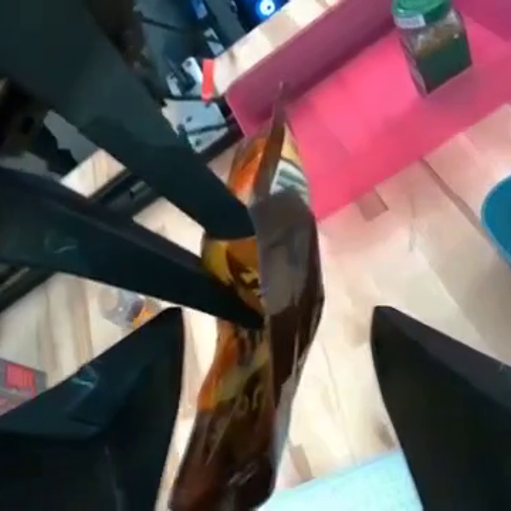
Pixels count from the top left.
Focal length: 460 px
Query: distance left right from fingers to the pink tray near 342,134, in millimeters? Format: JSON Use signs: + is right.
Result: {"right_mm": 89}
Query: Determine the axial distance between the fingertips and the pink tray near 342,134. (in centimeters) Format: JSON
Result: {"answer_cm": 39.1}
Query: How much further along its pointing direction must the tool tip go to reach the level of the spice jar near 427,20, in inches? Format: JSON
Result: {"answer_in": 11.6}
